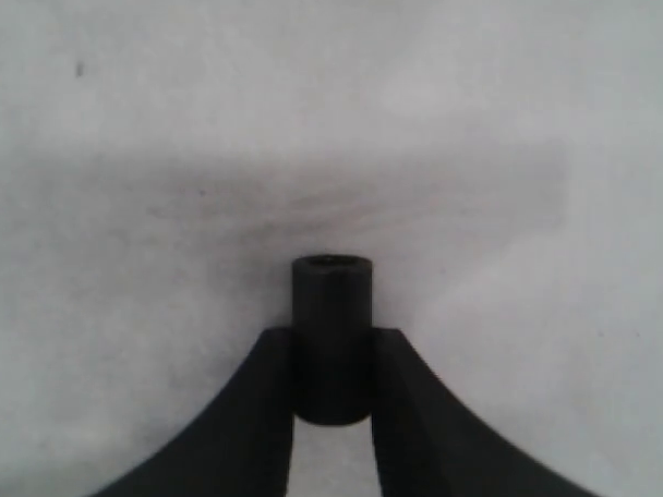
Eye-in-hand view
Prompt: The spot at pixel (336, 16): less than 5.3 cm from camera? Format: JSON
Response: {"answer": false}

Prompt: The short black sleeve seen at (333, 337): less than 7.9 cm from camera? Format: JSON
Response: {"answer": false}

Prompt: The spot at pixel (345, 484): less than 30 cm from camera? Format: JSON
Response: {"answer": true}

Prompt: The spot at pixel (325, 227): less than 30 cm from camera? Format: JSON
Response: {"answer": true}

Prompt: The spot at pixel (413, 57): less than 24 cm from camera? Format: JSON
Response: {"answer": true}

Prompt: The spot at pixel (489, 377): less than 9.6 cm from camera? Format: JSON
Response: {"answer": false}

